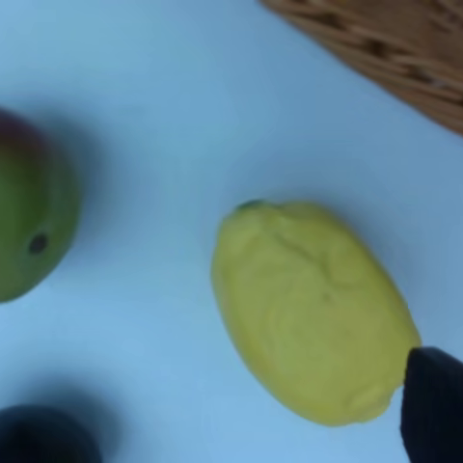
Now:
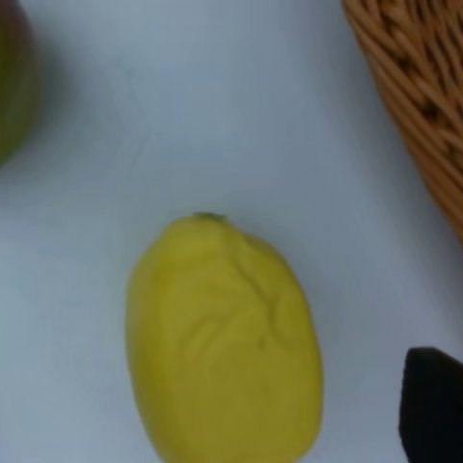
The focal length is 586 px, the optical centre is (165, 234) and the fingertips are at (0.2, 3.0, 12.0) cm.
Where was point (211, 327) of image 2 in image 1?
[279, 301]
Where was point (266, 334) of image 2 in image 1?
[327, 287]
